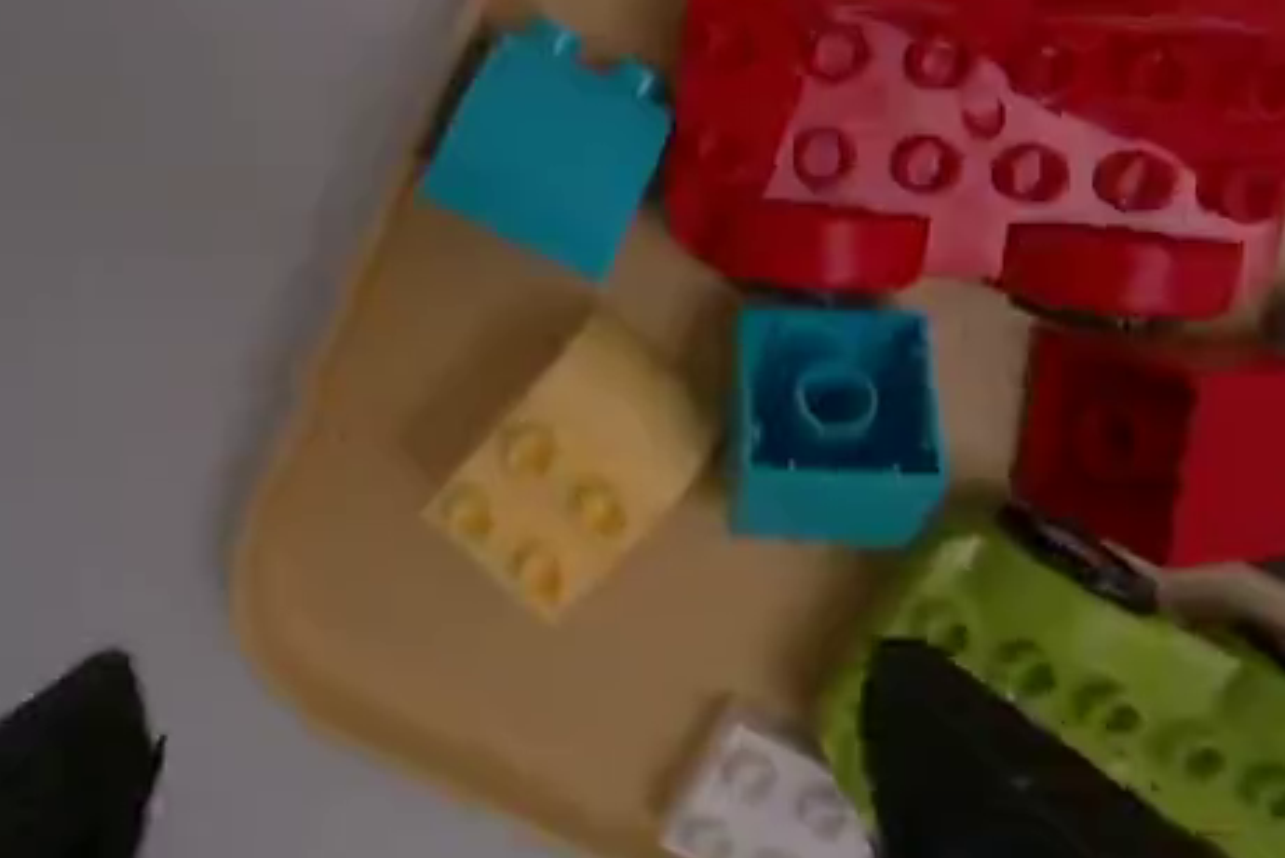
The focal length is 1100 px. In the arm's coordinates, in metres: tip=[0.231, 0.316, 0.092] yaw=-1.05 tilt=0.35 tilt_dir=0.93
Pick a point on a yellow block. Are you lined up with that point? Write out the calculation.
Yellow block: pixel (571, 470)
Going straight down, the gripper lands at: (589, 426)
Offset right in the image ≈ -0.003 m
Offset up in the image ≈ -0.007 m
Image right, in the arm's axes = (cos(yaw), sin(yaw)) = (cos(-1.05), sin(-1.05)) = (0.498, -0.867)
Image up, in the arm's axes = (-sin(yaw), cos(yaw)) = (0.867, 0.498)
Move = offset right × image right + offset up × image up = -0.003 × (0.498, -0.867) + (-0.007) × (0.867, 0.498) = (-0.008, -0.001) m
Goal = tip + move = (0.231, 0.316) + (-0.008, -0.001) = (0.223, 0.315) m
Distance to move = √((-0.008)² + (-0.001)²) = 0.008 m
Lined up (within 0.02 m)? 0.008 < 0.02, so yes
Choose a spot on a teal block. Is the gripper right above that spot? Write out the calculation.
Teal block: pixel (836, 426)
Going straight down, the gripper lands at: (589, 426)
Offset right in the image ≈ 0.041 m
Offset up in the image ≈ 0.003 m
Image right, in the arm's axes = (cos(yaw), sin(yaw)) = (cos(-1.05), sin(-1.05)) = (0.498, -0.867)
Image up, in the arm's axes = (-sin(yaw), cos(yaw)) = (0.867, 0.498)
Move = offset right × image right + offset up × image up = 0.041 × (0.498, -0.867) + 0.003 × (0.867, 0.498) = (0.023, -0.034) m
Goal = tip + move = (0.231, 0.316) + (0.023, -0.034) = (0.254, 0.282) m
Distance to move = √(0.023² + (-0.034)²) = 0.041 m
Lined up (within 0.02 m)? 0.041 ≥ 0.02, so no
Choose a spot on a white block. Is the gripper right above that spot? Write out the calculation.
White block: pixel (775, 834)
Going straight down, the gripper lands at: (589, 426)
Offset right in the image ≈ 0.036 m
Offset up in the image ≈ -0.085 m
Image right, in the arm's axes = (cos(yaw), sin(yaw)) = (cos(-1.05), sin(-1.05)) = (0.498, -0.867)
Image up, in the arm's axes = (-sin(yaw), cos(yaw)) = (0.867, 0.498)
Move = offset right × image right + offset up × image up = 0.036 × (0.498, -0.867) + (-0.085) × (0.867, 0.498) = (-0.056, -0.074) m
Goal = tip + move = (0.231, 0.316) + (-0.056, -0.074) = (0.175, 0.242) m
Distance to move = √((-0.056)² + (-0.074)²) = 0.093 m
Lined up (within 0.02 m)? 0.093 ≥ 0.02, so no
